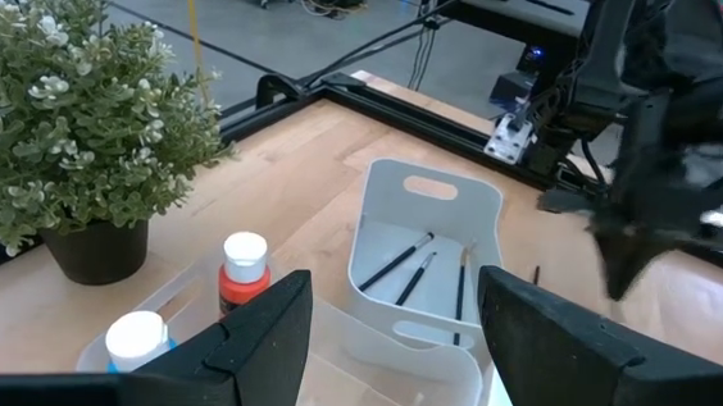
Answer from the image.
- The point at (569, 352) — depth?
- ~6.8 cm
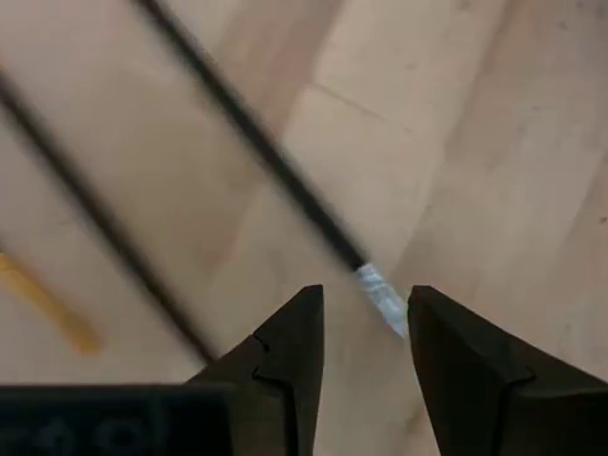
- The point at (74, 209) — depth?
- ~11.7 cm
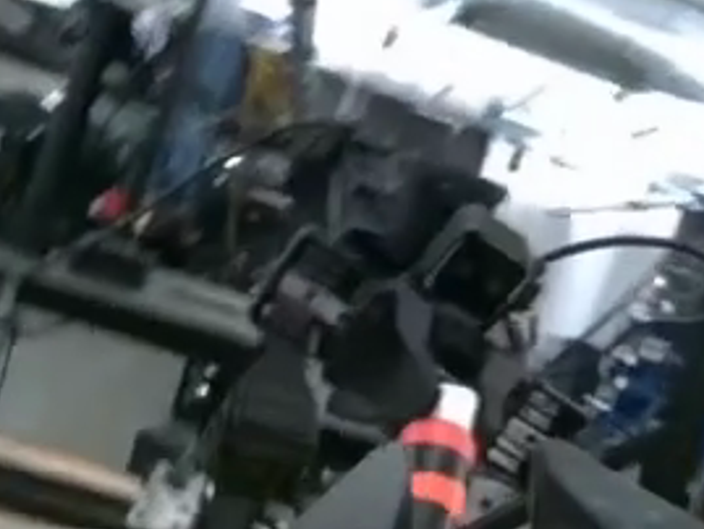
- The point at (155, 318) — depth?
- ~125.6 cm
